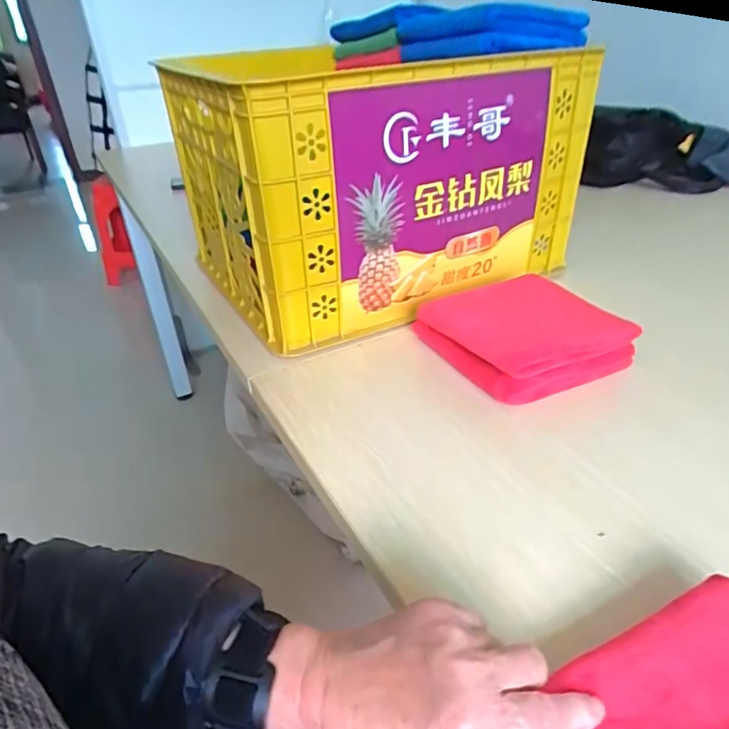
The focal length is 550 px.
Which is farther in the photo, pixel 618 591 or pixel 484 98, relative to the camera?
pixel 484 98

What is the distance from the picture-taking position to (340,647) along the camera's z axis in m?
0.29

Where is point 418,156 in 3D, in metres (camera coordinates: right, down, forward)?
(0.062, -0.238, 0.627)

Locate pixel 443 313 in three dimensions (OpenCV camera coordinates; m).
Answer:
(0.092, -0.060, 0.640)

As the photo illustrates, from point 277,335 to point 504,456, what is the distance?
1.007ft

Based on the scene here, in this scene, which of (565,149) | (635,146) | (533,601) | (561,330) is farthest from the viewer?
(635,146)

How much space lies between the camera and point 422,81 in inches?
23.91

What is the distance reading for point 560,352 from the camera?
533mm

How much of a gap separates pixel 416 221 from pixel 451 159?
3.30 inches

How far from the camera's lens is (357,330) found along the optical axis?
0.69 meters

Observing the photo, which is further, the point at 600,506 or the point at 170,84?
the point at 170,84

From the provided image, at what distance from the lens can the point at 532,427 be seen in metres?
0.51

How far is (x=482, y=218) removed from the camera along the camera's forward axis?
711mm

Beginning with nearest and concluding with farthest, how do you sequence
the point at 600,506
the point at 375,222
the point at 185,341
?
1. the point at 600,506
2. the point at 375,222
3. the point at 185,341

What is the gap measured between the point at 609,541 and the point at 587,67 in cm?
60.8

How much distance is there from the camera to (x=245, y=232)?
0.64 meters

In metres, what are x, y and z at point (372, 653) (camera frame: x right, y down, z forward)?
(0.004, 0.146, 0.276)

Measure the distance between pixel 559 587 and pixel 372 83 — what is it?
51.3cm

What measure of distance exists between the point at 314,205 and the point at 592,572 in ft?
1.40

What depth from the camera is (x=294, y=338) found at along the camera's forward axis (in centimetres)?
64.4

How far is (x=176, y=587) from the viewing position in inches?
11.88

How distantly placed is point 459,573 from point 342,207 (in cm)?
39.5

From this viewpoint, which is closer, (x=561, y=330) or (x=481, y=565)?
(x=481, y=565)
